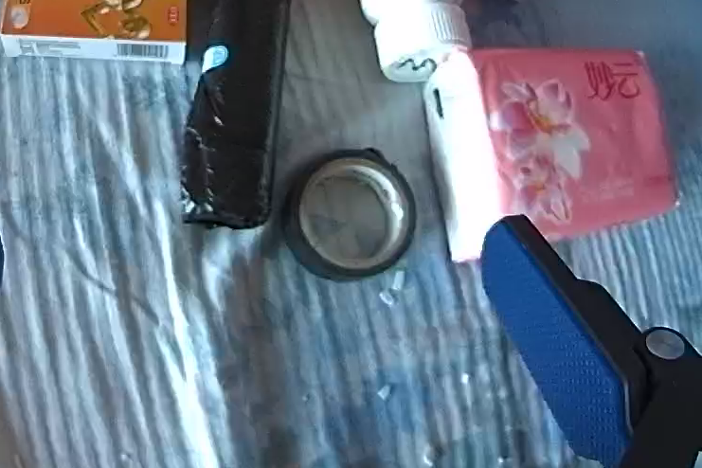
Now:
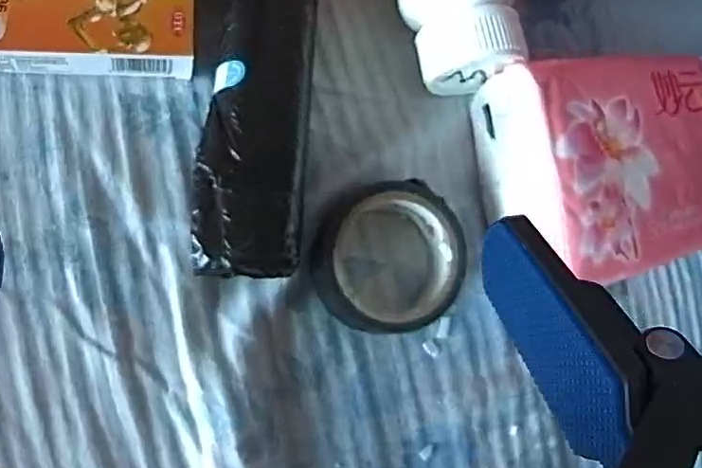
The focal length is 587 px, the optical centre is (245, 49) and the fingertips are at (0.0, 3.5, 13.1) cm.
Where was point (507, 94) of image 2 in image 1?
[453, 79]
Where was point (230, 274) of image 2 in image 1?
[213, 223]
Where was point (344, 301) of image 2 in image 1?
[309, 250]
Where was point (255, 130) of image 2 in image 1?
[235, 103]
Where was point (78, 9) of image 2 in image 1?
[89, 3]
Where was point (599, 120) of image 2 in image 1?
[531, 100]
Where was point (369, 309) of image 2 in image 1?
[331, 256]
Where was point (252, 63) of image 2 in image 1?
[234, 48]
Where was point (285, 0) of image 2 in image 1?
[264, 0]
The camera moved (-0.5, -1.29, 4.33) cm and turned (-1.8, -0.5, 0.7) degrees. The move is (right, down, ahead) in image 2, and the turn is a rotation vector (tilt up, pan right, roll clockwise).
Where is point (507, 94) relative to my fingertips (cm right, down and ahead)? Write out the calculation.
In image 1: (453, 79)
Lens distortion: too large to triangulate
Depth by eye ≈ 20.5 cm
Right of the camera ≈ 9.9 cm
Down from the camera ≈ 1.7 cm
From the fingertips = (right, down, depth) − fingertips = (9.9, 1.7, 20.5) − (0.0, 3.5, 13.1) = (9.9, -1.8, 7.4) cm
Would closing now pinch that exact spot? no
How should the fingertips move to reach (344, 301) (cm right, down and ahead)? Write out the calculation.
In image 1: (309, 250)
Lens distortion: too large to triangulate
Depth by eye ≈ 18.5 cm
Right of the camera ≈ 3.4 cm
Down from the camera ≈ 8.6 cm
From the fingertips = (right, down, depth) − fingertips = (3.4, 8.6, 18.5) − (0.0, 3.5, 13.1) = (3.4, 5.1, 5.4) cm
Would closing now pinch that exact spot? no
